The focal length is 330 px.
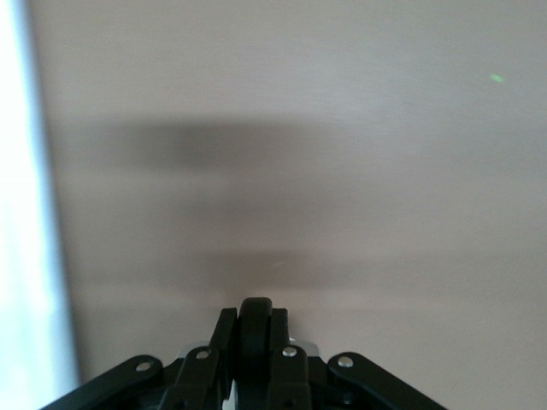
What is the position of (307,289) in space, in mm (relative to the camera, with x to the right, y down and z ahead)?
(23, 60, 240)

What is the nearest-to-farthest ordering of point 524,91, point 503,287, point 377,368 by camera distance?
1. point 377,368
2. point 524,91
3. point 503,287

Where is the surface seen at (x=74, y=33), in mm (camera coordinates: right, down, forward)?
(-124, -107, 203)

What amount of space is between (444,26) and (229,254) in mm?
200

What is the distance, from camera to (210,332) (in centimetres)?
25.1

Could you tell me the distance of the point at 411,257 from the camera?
0.762ft

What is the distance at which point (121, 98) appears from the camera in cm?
21.1

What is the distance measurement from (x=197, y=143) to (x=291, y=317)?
142 mm

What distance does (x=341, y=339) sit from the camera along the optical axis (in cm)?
24.9

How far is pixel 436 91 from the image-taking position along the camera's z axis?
205 millimetres

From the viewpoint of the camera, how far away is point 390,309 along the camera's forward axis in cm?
24.2

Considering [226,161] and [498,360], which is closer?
[226,161]

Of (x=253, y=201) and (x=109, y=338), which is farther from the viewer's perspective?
(x=109, y=338)

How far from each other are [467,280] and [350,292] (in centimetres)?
8.3

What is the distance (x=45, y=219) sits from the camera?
230 millimetres

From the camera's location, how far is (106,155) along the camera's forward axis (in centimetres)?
22.0

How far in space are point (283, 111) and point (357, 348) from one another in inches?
7.19

